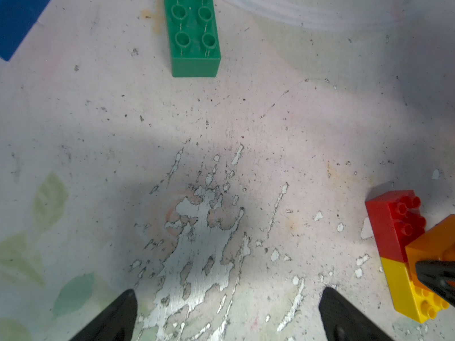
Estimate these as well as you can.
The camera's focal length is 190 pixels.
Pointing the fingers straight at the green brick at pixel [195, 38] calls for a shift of 21 millimeters left and 109 millimeters up.
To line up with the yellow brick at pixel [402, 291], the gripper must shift right.
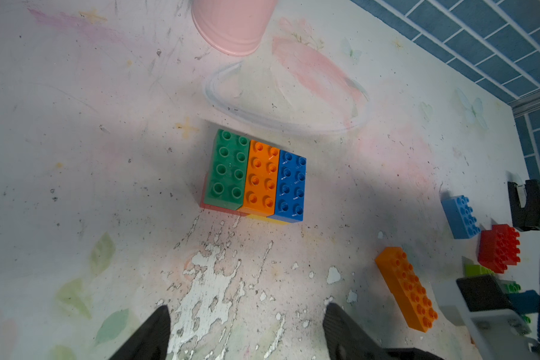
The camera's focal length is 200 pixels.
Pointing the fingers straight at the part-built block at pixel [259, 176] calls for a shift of 12 millimeters right and 13 millimeters up.
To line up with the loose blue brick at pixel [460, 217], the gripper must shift right.
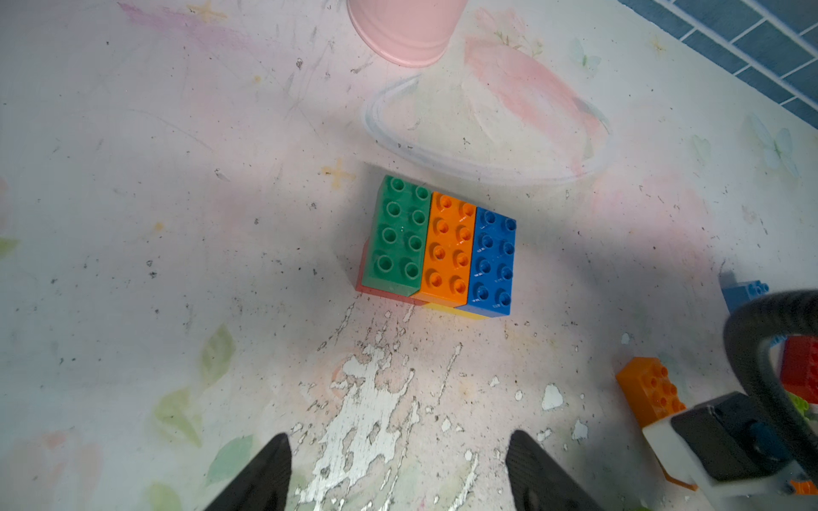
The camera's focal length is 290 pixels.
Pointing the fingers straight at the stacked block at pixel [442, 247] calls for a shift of 26 millimeters right and 21 millimeters up.
